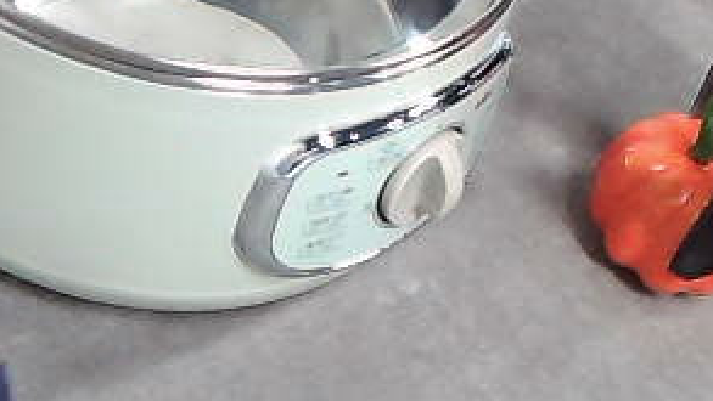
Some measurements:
the knob at (424, 188) broader than 6 centimetres
Write 1 for yes and 0 for no.
Answer:
0
How far into the scene is the knob at (424, 188), counting from the camera? Reply in plain English.
Answer:
The estimated depth of the knob at (424, 188) from the camera is 37.5 centimetres.
